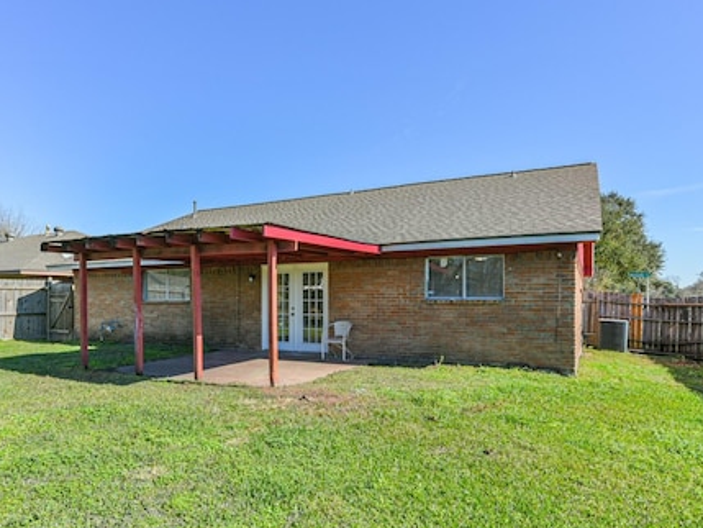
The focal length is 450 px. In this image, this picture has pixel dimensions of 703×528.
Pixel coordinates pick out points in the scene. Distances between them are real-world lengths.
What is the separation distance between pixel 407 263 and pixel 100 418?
23.2 feet

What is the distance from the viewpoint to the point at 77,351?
1200cm

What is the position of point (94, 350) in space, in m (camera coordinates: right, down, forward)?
(-7.16, 2.40, 12.12)

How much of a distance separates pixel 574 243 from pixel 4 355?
544 inches

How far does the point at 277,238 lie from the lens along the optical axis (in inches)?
292

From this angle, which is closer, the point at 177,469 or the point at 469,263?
the point at 177,469

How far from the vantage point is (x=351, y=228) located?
11.9 m

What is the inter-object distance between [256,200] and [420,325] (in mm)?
9269

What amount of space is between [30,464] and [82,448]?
501mm

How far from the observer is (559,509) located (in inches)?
130

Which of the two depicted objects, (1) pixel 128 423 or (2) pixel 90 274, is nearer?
(1) pixel 128 423

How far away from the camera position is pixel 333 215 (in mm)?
13564

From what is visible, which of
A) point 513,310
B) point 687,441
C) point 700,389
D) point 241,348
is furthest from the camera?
point 241,348

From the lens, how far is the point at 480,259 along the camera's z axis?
10.0m

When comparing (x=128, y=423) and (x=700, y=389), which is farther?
(x=700, y=389)

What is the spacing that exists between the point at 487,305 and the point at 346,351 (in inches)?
135

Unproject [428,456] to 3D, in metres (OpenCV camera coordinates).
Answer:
(0.74, 1.86, 4.30)

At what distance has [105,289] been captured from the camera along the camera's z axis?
14592mm

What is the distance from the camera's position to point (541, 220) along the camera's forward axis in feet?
31.5

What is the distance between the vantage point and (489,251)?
384 inches

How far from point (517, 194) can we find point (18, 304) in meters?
16.2

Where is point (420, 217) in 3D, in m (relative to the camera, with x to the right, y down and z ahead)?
(1.72, -1.15, 11.69)

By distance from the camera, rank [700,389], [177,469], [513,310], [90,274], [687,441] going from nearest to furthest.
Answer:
[177,469]
[687,441]
[700,389]
[513,310]
[90,274]
